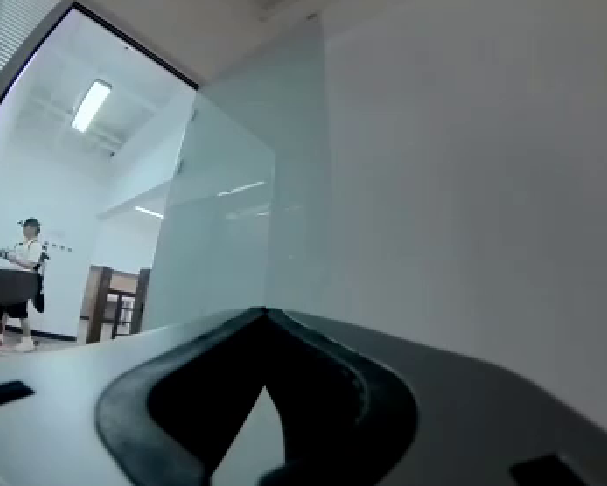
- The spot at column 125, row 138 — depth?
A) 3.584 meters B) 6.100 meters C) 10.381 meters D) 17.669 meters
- A
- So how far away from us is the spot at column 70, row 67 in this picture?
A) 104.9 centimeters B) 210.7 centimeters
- B
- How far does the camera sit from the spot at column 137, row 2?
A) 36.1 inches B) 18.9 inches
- A
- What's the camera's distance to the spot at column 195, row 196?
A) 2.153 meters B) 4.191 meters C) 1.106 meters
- C
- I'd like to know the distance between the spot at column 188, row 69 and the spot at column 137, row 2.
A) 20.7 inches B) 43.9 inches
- A
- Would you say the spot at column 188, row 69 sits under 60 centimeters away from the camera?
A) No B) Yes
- A
